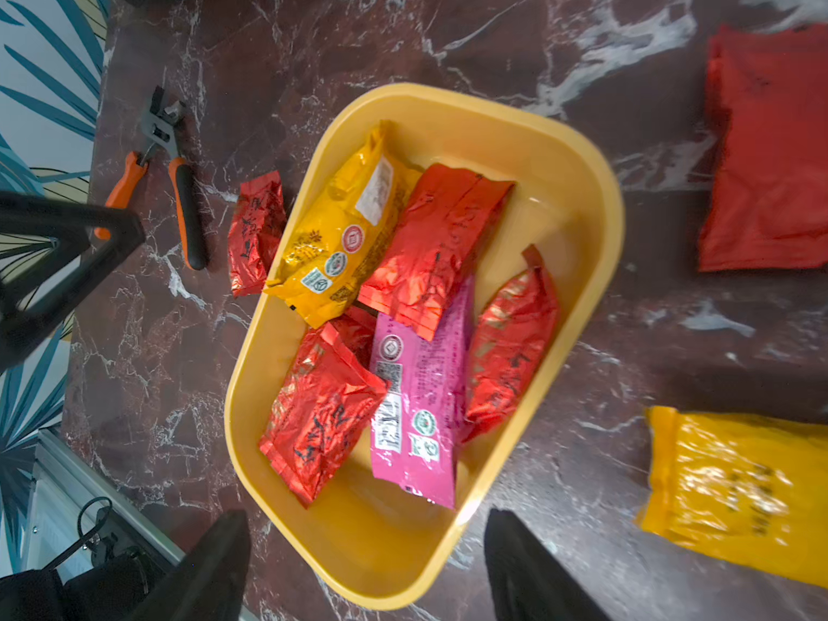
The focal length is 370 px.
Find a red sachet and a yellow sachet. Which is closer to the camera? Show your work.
Red sachet: pixel (447, 222), depth ≈ 20.6 cm
Yellow sachet: pixel (772, 495), depth ≈ 14.0 cm
Compare the depths: 14.0 < 20.6
Closer to the camera: yellow sachet
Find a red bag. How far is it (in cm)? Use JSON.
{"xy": [260, 218], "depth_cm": 28.3}
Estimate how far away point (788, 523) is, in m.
0.138
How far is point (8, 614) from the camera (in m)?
0.289
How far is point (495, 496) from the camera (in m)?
0.225
